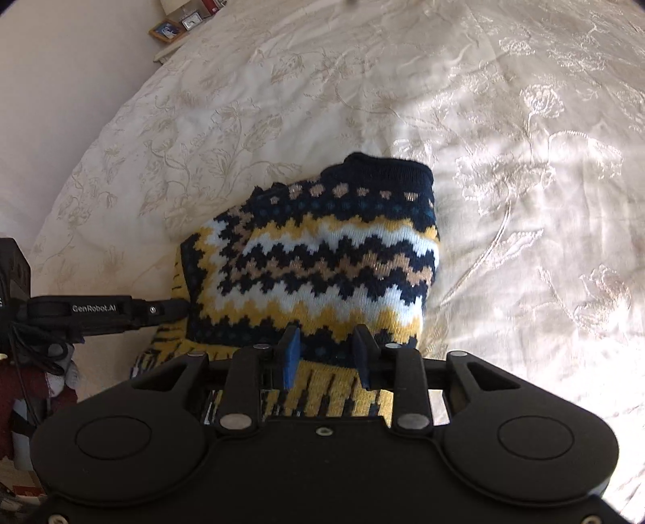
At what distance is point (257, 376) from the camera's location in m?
0.078

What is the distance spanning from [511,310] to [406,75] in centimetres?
28.0

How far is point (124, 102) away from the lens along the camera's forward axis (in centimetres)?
114.7

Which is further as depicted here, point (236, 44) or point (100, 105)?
point (100, 105)

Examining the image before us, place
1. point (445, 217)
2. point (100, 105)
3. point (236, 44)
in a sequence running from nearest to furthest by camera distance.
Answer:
1. point (445, 217)
2. point (236, 44)
3. point (100, 105)

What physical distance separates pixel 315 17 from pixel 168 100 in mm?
359

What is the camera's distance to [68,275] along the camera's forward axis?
351 mm

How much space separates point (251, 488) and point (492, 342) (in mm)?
169

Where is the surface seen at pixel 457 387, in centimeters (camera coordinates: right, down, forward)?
(3.6, 3.4, 7.2)

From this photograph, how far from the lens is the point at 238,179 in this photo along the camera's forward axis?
288 mm

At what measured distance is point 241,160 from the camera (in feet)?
0.970

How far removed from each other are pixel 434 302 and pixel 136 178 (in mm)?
471

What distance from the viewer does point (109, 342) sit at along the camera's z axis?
0.278 meters

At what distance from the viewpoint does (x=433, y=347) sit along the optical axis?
172 mm

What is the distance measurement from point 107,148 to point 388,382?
0.699 metres

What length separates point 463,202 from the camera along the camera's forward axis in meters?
0.211

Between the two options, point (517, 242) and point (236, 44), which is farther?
point (236, 44)

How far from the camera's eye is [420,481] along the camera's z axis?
0.128 ft

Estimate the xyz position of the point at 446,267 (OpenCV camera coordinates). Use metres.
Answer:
(0.080, 0.002, 0.189)

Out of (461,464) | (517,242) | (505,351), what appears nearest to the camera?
(461,464)

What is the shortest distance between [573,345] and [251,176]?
30.5 centimetres

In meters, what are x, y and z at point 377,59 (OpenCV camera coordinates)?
(0.068, -0.272, 0.326)

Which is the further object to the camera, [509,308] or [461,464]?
[509,308]
